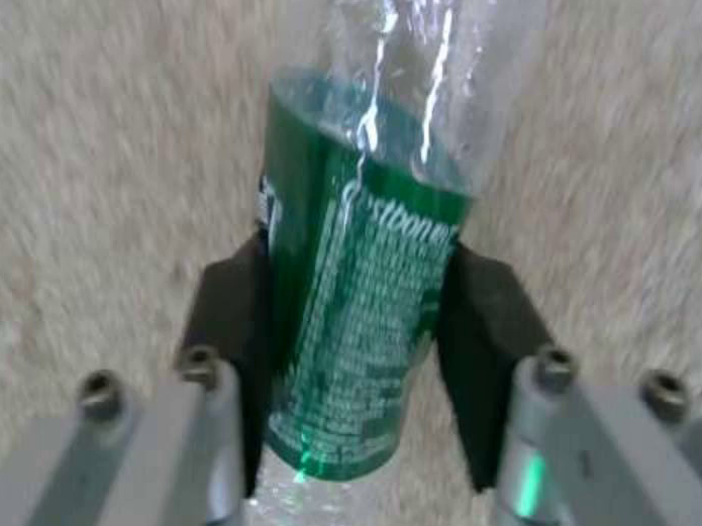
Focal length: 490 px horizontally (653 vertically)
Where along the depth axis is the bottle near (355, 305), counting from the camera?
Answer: 4.2 inches.
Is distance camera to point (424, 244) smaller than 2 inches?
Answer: No.
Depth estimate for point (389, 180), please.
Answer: 4.0 inches.
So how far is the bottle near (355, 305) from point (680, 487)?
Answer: 2.4 inches.
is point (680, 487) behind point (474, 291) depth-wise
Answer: No.
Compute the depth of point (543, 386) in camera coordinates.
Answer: 3.5 inches.
